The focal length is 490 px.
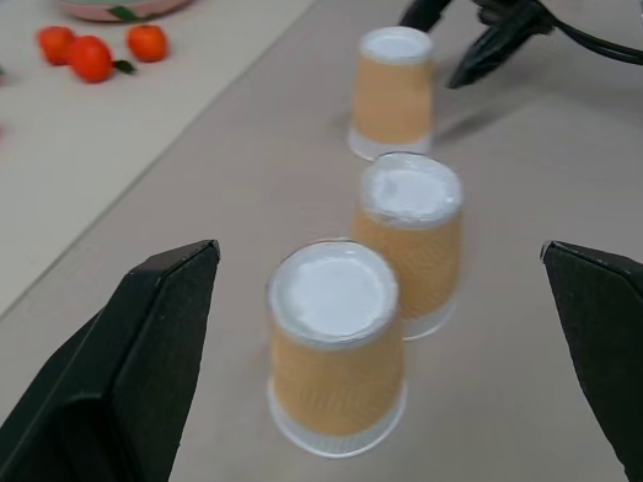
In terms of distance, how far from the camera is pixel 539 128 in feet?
1.317

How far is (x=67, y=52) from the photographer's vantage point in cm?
49.2

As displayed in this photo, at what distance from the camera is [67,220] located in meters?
0.339

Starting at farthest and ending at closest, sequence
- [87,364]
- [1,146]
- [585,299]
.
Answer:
[1,146]
[585,299]
[87,364]

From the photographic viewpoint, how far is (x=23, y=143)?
40.6 centimetres

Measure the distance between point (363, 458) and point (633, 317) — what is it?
0.178 meters

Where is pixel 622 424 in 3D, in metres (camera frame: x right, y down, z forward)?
(0.048, 0.029, 0.076)

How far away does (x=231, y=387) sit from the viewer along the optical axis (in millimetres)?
250

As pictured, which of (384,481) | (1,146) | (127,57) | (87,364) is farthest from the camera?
(127,57)

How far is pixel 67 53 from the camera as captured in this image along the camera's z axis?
492 mm

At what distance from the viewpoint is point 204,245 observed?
9.8cm

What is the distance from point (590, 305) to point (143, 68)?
1.649 ft

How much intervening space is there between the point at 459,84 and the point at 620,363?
311mm

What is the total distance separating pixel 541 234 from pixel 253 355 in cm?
20.2

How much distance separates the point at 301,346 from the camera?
0.607 feet

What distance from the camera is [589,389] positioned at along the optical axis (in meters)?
0.086

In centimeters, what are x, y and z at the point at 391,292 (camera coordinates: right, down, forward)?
(2.8, 2.0, 19.3)

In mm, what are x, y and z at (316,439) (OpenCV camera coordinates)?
(-2, 90, 224)

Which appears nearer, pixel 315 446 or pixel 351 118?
pixel 315 446

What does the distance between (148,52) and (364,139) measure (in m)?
0.261

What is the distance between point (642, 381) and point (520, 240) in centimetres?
26.0

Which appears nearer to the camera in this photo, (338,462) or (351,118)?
(338,462)

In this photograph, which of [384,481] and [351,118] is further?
[351,118]
